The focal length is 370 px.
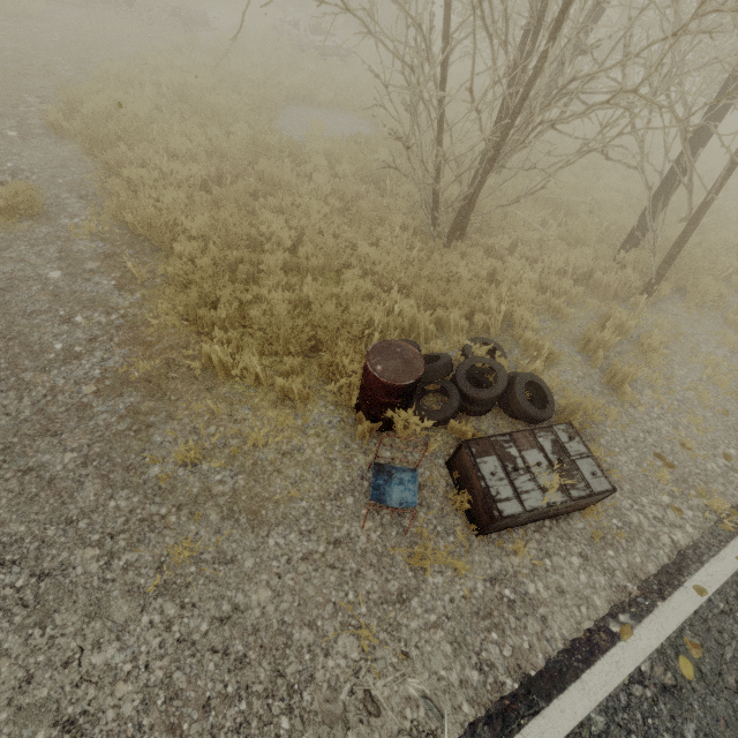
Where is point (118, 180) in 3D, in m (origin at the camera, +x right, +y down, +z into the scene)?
(-4.46, -3.35, 6.55)

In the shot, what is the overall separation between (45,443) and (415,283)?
194 inches

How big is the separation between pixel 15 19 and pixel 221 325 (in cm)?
1671

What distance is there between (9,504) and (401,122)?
6.99 meters

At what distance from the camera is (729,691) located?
2832 millimetres

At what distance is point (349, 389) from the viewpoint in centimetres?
412

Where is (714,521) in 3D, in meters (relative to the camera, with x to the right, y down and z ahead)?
(3.67, 1.62, 3.92)

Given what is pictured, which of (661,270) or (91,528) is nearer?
(91,528)

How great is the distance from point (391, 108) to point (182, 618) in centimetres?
1224

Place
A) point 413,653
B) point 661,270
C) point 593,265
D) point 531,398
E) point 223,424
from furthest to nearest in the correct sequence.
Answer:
point 593,265 → point 661,270 → point 531,398 → point 223,424 → point 413,653

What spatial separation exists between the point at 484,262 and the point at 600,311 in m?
2.10

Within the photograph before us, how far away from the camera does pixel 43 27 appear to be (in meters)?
12.2

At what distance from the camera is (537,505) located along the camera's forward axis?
10.6 ft

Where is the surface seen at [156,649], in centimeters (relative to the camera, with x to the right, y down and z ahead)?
(-152, 200, 263)

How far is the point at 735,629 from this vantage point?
3141 millimetres

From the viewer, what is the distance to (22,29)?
1174cm

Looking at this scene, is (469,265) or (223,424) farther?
(469,265)

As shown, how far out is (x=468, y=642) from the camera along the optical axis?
115 inches

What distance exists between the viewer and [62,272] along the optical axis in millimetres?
5145

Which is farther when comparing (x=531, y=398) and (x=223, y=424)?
(x=531, y=398)

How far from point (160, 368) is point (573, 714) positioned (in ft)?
16.3

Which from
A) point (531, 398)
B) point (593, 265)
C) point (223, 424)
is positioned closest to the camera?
point (223, 424)

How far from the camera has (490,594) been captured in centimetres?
319
